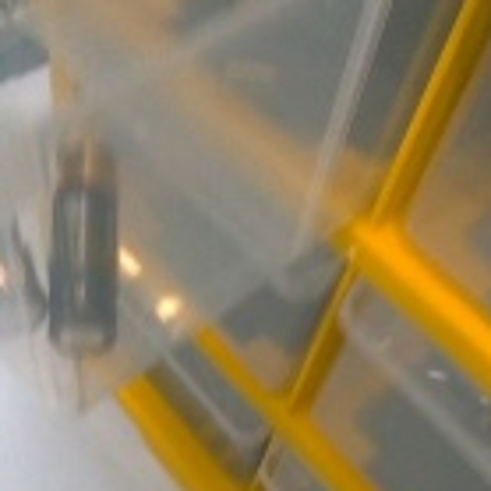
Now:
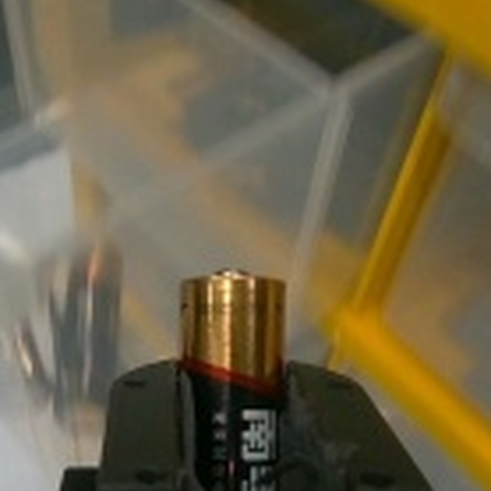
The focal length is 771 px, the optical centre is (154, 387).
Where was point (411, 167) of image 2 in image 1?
[447, 52]
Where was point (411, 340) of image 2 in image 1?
[431, 255]
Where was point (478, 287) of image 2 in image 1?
out of view
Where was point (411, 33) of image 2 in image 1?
out of view
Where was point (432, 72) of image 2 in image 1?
out of view
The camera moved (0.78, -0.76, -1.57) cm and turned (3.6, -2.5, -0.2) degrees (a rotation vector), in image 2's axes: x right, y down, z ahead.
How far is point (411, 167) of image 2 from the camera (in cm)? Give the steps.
Match in image 1: (447, 52)
Lens distortion: small
With the camera's turn undone = (447, 52) rotated by (-3.6, 2.5, 0.2) degrees = (479, 104)
Disparity in x = 479 - 411 = 68 px
Pixels from centre = 479 - 154 = 325 px
Depth = (focal length * move right - pixels from centre * move ahead) / disparity = (771 * 0.78 - 325 * (-1.57)) / 68 = (601.38 - (-510.25)) / 68 = 1111.63 / 68 = 16.3 cm
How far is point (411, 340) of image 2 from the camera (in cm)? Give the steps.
Match in image 1: (431, 255)
Lens distortion: small
With the camera's turn undone = (431, 255) rotated by (-3.6, 2.5, 0.2) degrees = (467, 304)
Disparity in x = 467 - 411 = 56 px
Pixels from centre = 467 - 154 = 313 px
Depth = (focal length * move right - pixels from centre * move ahead) / disparity = (771 * 0.78 - 313 * (-1.57)) / 56 = (601.38 - (-491.41)) / 56 = 1092.79 / 56 = 19.5 cm
